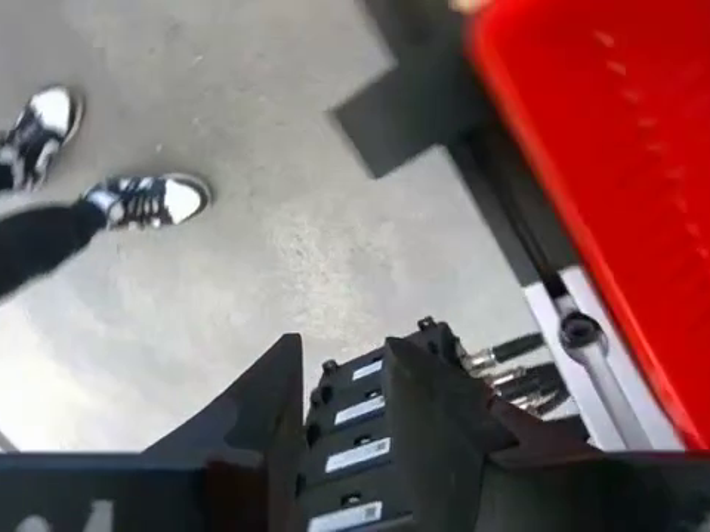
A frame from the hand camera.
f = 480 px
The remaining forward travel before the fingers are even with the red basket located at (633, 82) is 1.1 centimeters.
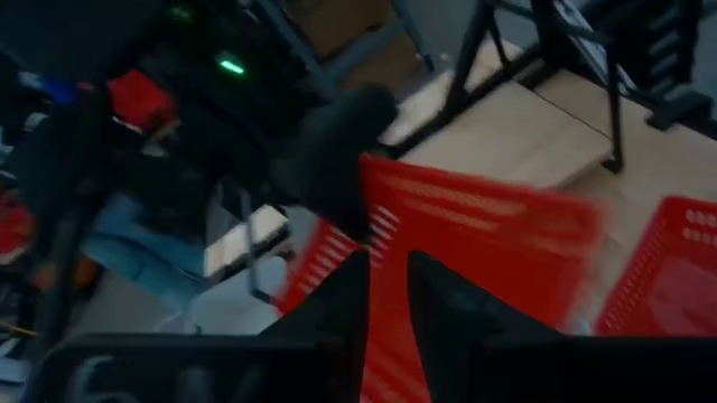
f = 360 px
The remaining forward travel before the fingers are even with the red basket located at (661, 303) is 18.6 centimeters.
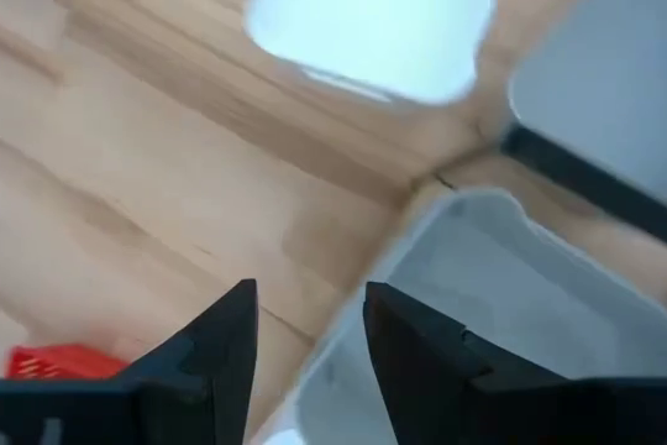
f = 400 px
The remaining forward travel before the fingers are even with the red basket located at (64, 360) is 16.5 centimeters.
